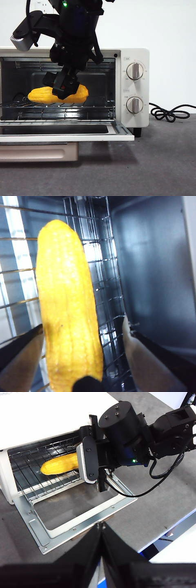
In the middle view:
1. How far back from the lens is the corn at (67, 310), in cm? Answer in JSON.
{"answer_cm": 12.7}
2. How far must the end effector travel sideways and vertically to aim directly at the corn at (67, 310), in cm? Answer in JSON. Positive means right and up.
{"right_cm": -1.2, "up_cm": 1.5}
